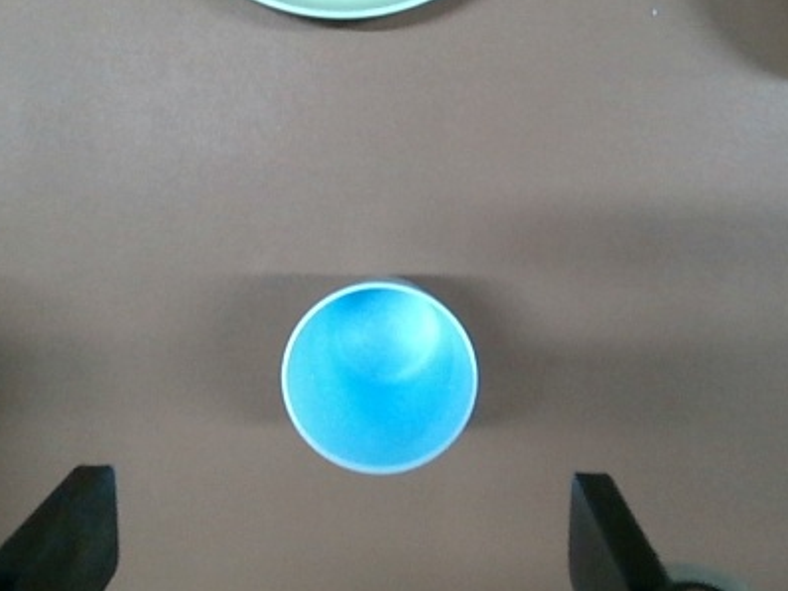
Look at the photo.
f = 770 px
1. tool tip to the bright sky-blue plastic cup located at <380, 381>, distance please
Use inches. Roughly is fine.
9
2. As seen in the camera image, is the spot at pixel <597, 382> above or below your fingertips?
above
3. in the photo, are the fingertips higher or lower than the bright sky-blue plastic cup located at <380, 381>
lower
